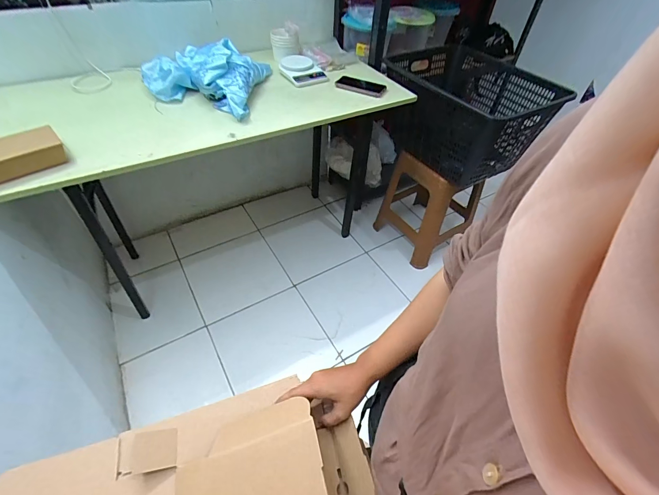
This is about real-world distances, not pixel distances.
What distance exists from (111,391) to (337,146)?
1396 mm

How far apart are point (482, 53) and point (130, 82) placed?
1542mm

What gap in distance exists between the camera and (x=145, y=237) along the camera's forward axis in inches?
65.05

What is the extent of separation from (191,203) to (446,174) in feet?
4.160

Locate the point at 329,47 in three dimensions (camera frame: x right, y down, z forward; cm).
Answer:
(0.1, -78.3, 128.5)

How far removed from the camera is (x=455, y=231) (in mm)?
1558

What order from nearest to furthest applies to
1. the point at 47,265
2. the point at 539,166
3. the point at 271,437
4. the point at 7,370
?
1. the point at 539,166
2. the point at 271,437
3. the point at 7,370
4. the point at 47,265

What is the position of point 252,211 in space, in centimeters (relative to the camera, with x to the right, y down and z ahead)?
(-43.4, -20.5, 185.3)

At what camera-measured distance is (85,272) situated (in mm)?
1262

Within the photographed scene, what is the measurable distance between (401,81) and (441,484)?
1292 millimetres

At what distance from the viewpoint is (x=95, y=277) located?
1.322 m

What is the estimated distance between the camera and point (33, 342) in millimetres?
734

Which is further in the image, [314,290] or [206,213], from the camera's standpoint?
[206,213]

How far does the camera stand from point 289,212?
1.889m

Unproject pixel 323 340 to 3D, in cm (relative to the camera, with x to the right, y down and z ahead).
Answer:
(-2.6, 37.9, 134.1)

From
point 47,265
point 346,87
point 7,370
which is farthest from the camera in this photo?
point 346,87

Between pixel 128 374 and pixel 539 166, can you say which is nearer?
pixel 539 166

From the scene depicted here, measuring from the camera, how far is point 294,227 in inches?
70.61

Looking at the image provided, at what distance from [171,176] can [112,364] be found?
849 mm

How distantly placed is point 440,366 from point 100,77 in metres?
1.382

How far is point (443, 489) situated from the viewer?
0.814 ft

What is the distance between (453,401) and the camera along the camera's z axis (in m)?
0.233

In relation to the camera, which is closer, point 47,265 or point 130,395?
point 47,265
